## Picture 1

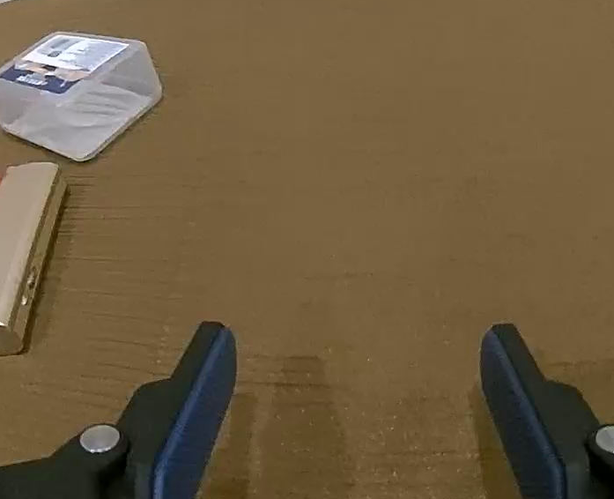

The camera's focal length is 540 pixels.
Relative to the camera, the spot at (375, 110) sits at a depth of 20.9cm.
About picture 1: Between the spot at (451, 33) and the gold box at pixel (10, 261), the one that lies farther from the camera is the spot at (451, 33).
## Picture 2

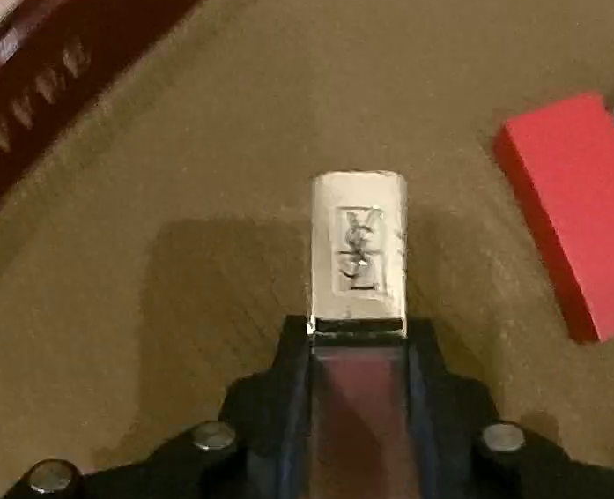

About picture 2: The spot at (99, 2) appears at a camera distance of 11.9cm.
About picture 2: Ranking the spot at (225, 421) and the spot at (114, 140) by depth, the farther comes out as the spot at (114, 140).
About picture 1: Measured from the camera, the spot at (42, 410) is 14.0cm away.
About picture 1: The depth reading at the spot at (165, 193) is 19.3cm.
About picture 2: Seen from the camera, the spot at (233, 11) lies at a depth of 14.3cm.
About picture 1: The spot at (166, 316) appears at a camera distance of 15.7cm.
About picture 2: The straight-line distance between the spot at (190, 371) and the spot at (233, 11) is 9.8cm.
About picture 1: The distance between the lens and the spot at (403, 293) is 15.3cm.
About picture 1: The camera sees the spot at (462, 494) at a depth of 11.4cm.
